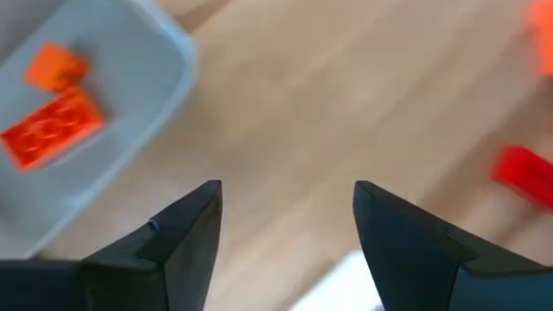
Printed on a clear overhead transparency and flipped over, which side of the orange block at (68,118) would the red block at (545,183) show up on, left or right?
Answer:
Left.
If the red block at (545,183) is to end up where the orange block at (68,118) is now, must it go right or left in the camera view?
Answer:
Left.
